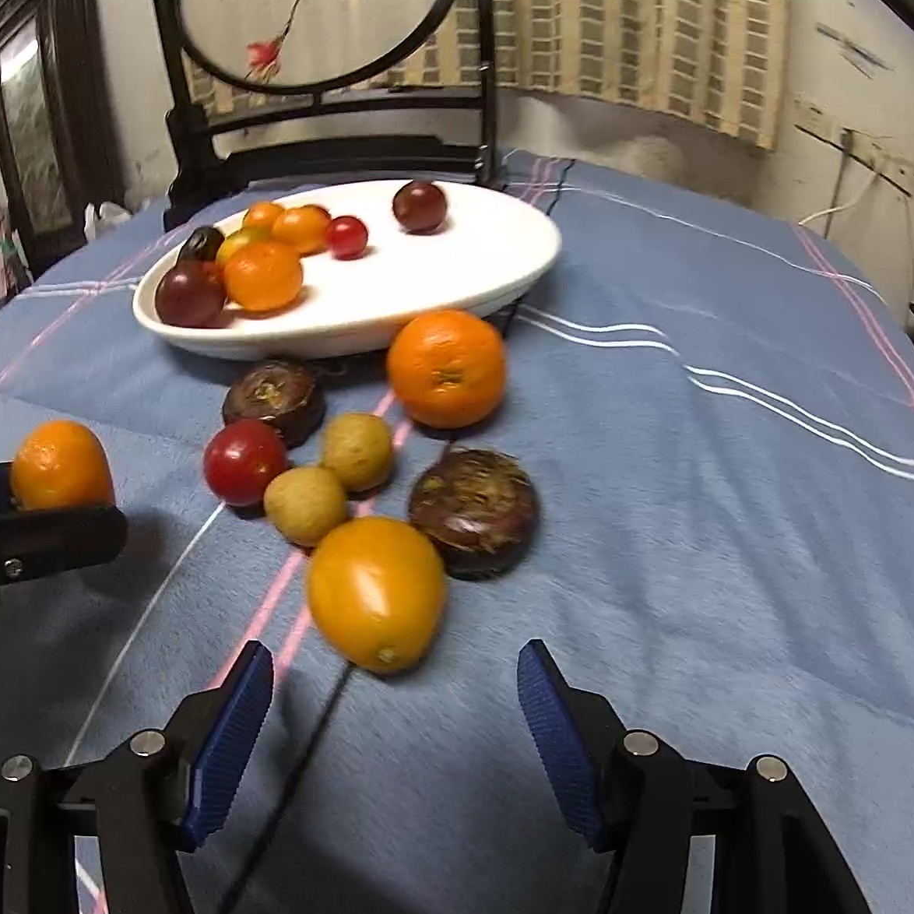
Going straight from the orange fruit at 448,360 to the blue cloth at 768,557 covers 13.9 cm.
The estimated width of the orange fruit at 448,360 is 4.3 cm.
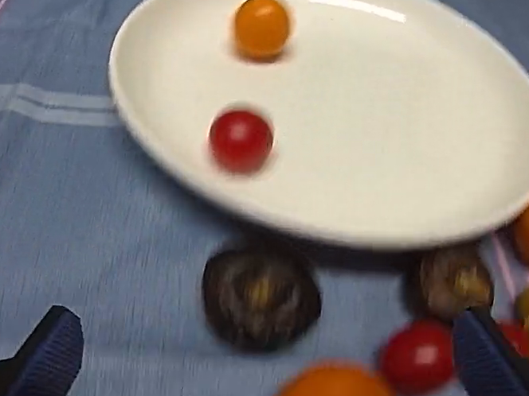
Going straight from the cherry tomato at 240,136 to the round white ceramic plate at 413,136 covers 11.1 cm.
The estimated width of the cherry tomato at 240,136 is 2.9 cm.
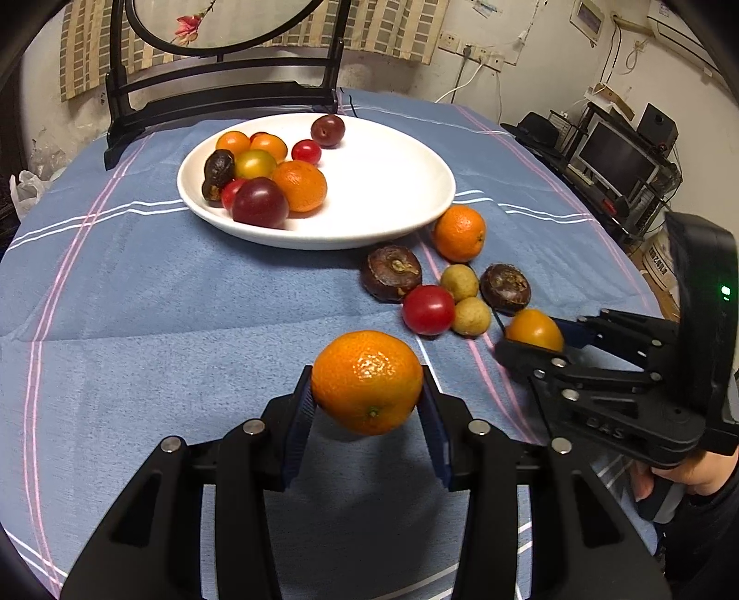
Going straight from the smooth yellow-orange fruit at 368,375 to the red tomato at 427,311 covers 7.7 cm.
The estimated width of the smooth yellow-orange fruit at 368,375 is 4.0 cm.
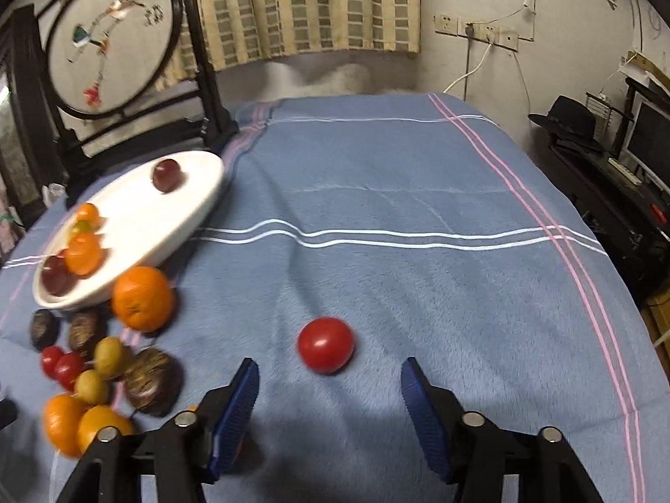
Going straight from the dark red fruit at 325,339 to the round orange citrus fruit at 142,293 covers 12.0 cm.
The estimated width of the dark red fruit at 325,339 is 2.9 cm.
